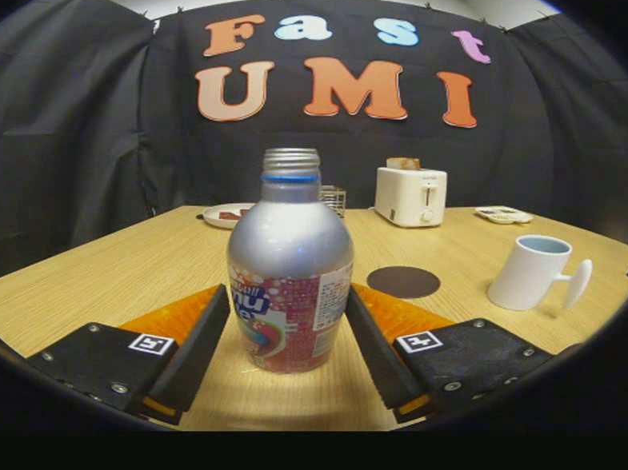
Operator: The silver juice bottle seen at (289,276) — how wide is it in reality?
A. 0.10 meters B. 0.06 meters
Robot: B
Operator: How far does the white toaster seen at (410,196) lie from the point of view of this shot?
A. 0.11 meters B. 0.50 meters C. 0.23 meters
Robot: B
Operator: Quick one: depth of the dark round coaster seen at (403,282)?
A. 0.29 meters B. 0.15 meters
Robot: A
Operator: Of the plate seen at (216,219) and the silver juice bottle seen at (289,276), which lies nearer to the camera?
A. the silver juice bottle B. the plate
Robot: A
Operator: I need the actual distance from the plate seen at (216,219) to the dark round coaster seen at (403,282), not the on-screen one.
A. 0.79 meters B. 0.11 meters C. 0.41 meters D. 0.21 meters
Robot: C
